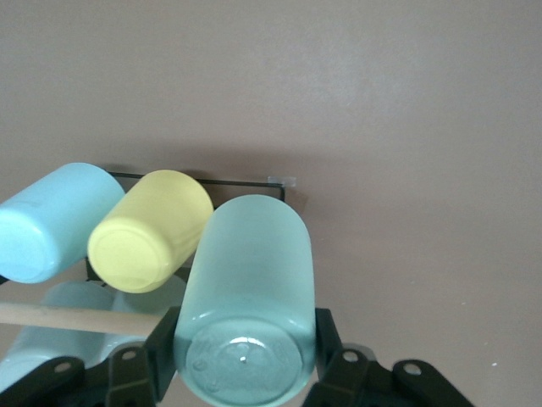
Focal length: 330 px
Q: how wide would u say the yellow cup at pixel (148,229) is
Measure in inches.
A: roughly 2.4 inches
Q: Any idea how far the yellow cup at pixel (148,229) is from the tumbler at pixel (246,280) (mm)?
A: roughly 104 millimeters
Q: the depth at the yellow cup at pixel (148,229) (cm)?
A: roughly 20.7 centimeters
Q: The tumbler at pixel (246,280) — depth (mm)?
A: roughly 131 millimeters
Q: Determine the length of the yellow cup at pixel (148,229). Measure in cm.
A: roughly 10.2 centimeters
